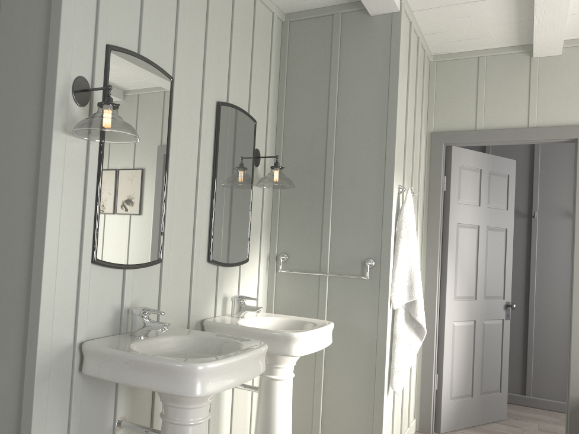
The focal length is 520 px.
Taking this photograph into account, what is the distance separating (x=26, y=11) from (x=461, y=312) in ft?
11.3

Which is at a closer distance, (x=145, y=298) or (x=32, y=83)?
(x=32, y=83)

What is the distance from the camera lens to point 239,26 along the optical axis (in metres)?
2.89

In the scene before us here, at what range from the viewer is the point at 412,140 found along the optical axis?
353 centimetres

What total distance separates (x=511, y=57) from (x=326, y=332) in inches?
97.6

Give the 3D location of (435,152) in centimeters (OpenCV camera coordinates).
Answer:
(107, -47, 396)

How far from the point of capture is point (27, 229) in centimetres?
176

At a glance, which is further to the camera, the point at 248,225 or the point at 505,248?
the point at 505,248

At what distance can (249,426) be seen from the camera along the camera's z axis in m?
3.13

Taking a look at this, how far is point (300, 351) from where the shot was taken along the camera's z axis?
7.91 ft

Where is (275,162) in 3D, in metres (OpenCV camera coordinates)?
(-0.08, -0.32, 3.06)

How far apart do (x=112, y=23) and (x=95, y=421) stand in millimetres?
1539

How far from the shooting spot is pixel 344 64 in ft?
10.6

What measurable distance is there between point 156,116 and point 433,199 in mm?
2382

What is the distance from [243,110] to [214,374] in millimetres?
1644

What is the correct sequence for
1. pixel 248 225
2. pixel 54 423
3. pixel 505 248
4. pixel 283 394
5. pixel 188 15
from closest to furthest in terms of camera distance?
pixel 54 423 < pixel 188 15 < pixel 283 394 < pixel 248 225 < pixel 505 248

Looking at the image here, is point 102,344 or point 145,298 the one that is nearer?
point 102,344

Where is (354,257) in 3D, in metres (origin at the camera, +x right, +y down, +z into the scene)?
(0.38, 0.24, 3.11)

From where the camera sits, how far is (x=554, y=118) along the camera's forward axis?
3.69 m

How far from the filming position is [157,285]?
2.28 metres

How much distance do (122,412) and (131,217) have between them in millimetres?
798

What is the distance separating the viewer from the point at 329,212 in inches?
125

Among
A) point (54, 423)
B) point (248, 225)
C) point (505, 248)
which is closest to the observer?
point (54, 423)
